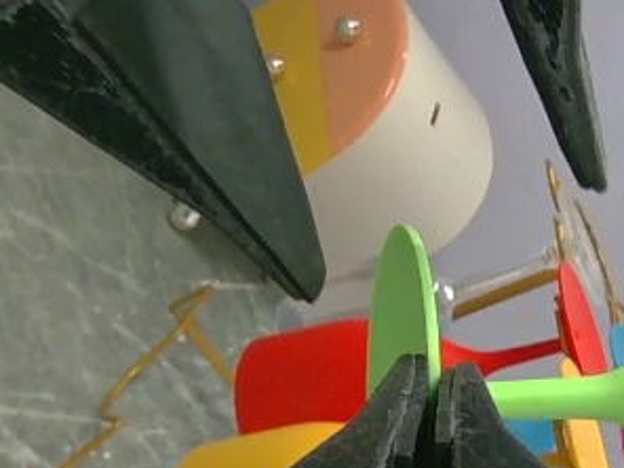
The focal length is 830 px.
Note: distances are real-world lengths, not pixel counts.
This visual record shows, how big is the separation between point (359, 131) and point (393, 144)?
3.3 cm

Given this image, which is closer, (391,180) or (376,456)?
(376,456)

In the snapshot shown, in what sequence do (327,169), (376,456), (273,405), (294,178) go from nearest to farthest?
(376,456), (294,178), (273,405), (327,169)

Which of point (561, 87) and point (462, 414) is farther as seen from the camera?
point (561, 87)

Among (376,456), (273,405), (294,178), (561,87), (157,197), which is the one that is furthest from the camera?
(157,197)

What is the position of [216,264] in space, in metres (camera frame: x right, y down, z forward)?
(-0.083, 0.028, 0.774)

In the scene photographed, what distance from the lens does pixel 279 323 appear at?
0.818 meters

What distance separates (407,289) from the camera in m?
0.169

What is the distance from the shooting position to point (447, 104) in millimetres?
703

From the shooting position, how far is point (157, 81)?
0.163 meters

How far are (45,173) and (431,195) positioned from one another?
0.976 ft

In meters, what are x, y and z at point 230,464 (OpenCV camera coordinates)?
(-0.032, 0.094, 0.345)

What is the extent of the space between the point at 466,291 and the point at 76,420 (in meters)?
0.276

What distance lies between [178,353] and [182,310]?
0.038 metres

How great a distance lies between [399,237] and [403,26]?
0.520 m

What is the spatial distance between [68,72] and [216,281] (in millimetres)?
611

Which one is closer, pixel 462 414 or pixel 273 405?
pixel 462 414

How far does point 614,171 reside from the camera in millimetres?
773

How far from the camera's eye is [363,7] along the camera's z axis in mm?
702

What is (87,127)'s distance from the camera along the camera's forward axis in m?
0.165

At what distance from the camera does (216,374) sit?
705mm

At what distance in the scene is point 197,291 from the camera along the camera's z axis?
0.730m

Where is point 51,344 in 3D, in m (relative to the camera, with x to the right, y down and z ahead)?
(-0.168, 0.074, 0.583)
